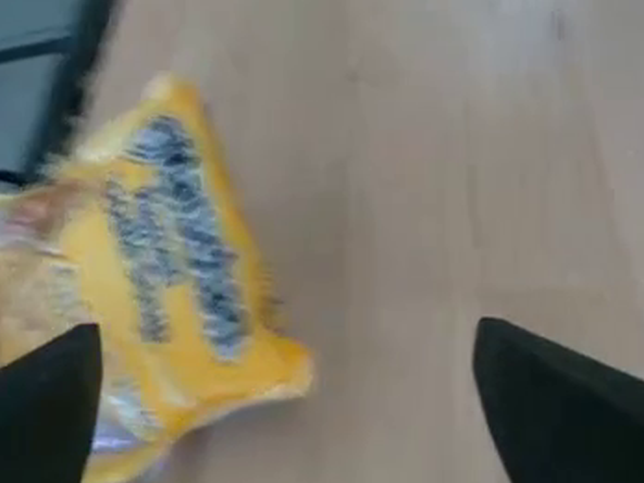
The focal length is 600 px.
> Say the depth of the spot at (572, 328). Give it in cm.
In camera coordinates, the spot at (572, 328) has a depth of 20.5 cm.
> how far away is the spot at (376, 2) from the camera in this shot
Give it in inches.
The depth of the spot at (376, 2) is 12.1 in.
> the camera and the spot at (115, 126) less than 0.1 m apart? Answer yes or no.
no
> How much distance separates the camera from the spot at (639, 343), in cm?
Seen from the camera, the spot at (639, 343) lies at a depth of 19.9 cm.
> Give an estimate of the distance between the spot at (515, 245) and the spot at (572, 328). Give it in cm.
Measured in 3D, the distance from the spot at (515, 245) to the spot at (572, 328) is 3.5 cm.
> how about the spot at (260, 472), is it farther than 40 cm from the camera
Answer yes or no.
no
